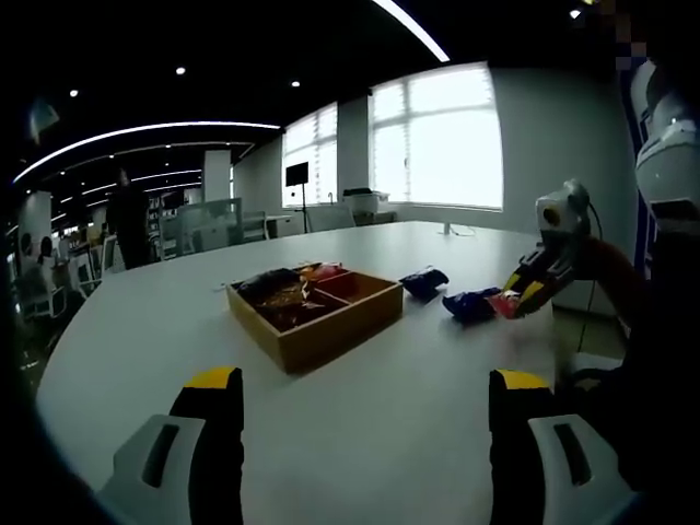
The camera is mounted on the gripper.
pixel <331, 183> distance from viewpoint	3.48 meters
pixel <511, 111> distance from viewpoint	1.53 meters
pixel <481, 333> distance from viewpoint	0.27 meters
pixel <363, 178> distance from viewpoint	2.99 meters
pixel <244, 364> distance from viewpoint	0.21 meters
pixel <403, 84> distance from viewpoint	2.25 meters
